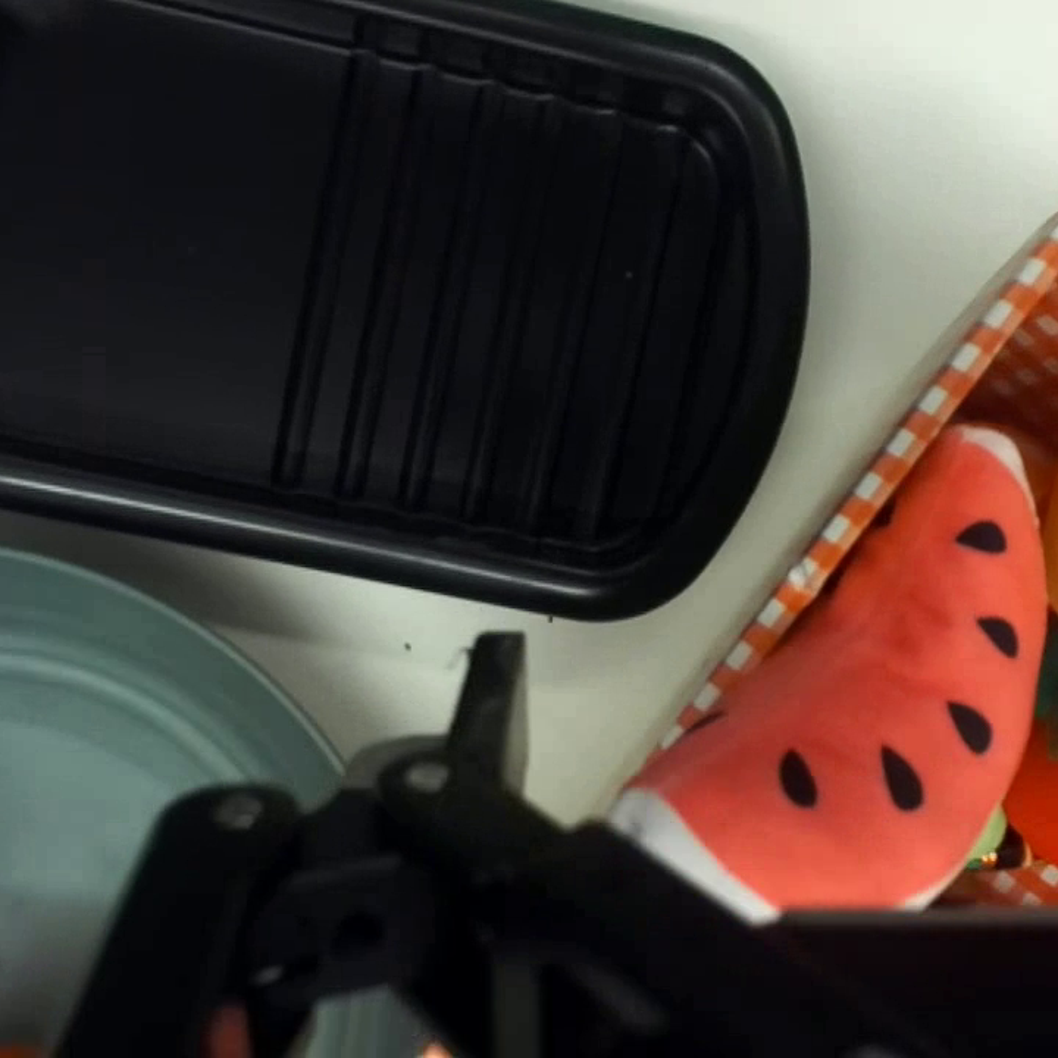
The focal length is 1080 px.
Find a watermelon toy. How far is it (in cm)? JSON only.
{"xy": [817, 798], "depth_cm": 17.6}
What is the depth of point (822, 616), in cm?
21.7
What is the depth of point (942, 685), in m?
0.20
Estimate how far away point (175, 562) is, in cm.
30.6
